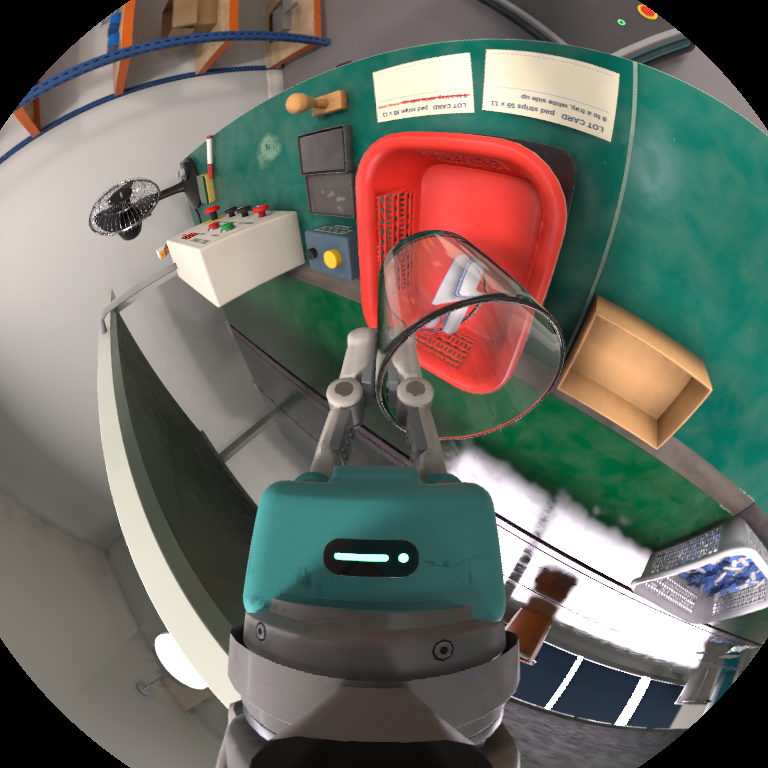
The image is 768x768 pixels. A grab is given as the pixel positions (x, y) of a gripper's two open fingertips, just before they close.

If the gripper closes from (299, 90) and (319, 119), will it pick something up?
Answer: Yes

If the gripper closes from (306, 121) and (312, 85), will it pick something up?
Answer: Yes

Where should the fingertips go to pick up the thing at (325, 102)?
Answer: [[306, 88], [308, 120]]

